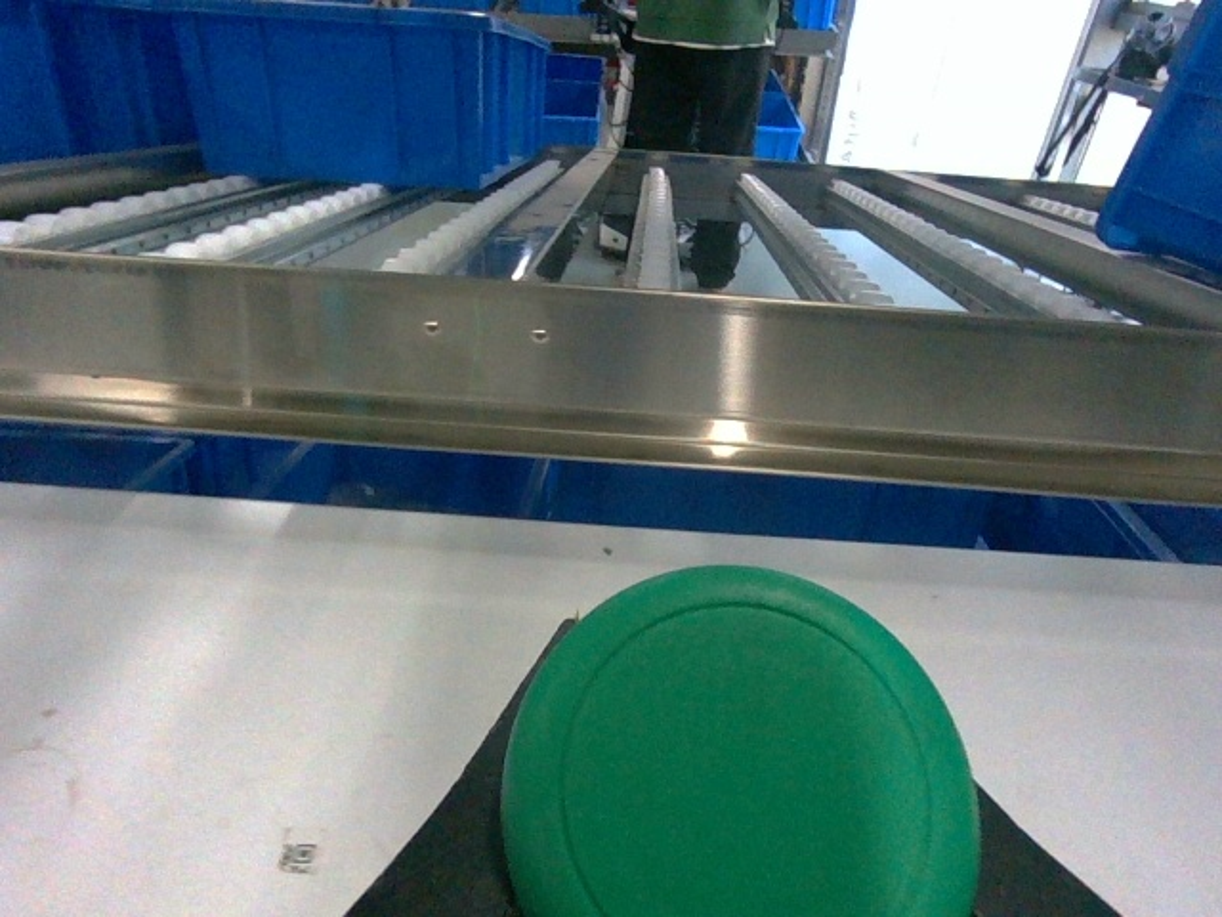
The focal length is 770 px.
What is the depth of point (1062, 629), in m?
0.449
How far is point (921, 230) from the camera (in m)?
0.839
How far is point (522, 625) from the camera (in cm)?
42.4
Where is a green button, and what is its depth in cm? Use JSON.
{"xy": [741, 757], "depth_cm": 6.5}
